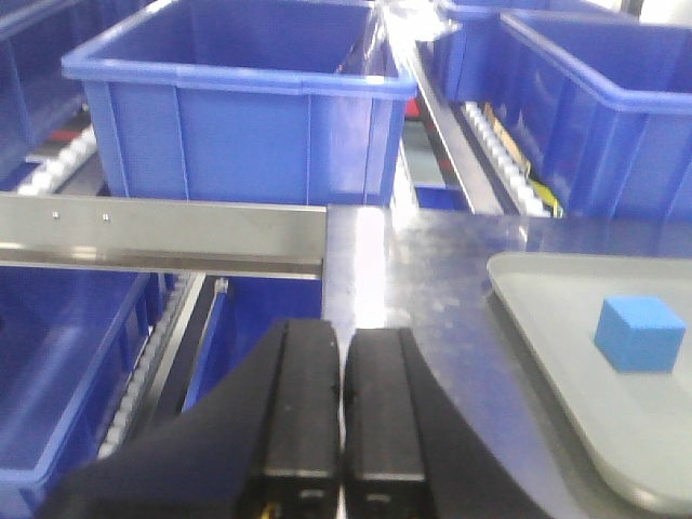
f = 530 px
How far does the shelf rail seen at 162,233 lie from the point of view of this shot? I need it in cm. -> About 60.6 centimeters.
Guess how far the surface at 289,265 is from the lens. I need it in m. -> About 0.639 meters.
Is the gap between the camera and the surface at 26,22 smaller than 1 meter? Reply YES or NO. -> YES.
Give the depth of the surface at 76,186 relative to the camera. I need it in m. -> About 0.610 meters.
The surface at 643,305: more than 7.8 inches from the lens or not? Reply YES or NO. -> YES.
